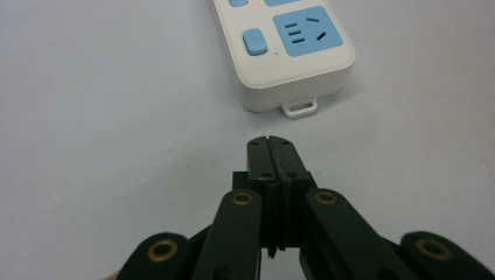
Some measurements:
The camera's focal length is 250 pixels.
- How wide is the blue rocker switch at 253,37 from the gripper's point of view? Roughly is fine. Spell it out.
- Twelve millimetres
- Along the viewing direction, how far away is the power strip at 287,44? Roughly is fine. Spell it out.
- One hundred forty-nine millimetres
